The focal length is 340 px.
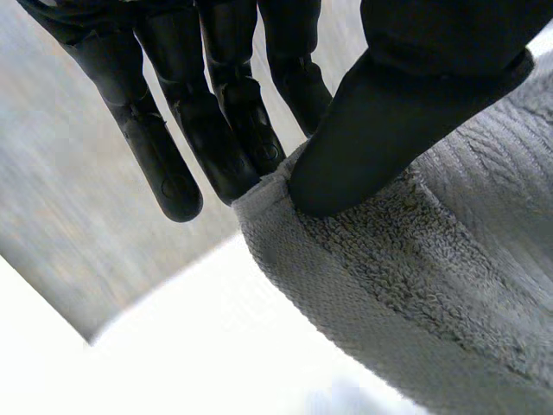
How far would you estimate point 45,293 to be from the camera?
0.587m

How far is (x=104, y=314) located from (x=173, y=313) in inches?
7.34

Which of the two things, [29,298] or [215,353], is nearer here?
[215,353]

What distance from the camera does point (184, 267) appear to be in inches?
26.03

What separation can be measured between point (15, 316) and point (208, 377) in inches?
13.18

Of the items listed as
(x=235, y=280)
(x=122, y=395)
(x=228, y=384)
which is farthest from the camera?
(x=235, y=280)

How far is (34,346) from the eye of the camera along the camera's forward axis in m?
0.489

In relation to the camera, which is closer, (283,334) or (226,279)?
(283,334)

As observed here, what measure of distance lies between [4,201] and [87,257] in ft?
0.502

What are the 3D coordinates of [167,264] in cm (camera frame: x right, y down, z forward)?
(-21.1, 10.5, 64.9)

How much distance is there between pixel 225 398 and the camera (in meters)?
0.325

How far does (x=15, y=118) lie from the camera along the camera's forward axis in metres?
0.525

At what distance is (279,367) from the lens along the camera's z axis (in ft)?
1.064

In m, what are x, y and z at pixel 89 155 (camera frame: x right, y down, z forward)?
(-0.317, -0.093, 0.568)

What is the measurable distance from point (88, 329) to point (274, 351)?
44.8cm

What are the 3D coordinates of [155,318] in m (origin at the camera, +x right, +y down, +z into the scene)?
(-0.200, 0.177, 0.553)

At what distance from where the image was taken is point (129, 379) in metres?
0.440

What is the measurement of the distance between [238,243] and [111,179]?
25.2cm

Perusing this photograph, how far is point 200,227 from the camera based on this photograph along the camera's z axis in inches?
25.83

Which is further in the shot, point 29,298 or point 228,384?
point 29,298

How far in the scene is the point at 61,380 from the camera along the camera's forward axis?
1.614 feet

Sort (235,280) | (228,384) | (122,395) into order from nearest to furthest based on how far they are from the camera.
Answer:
(228,384)
(122,395)
(235,280)
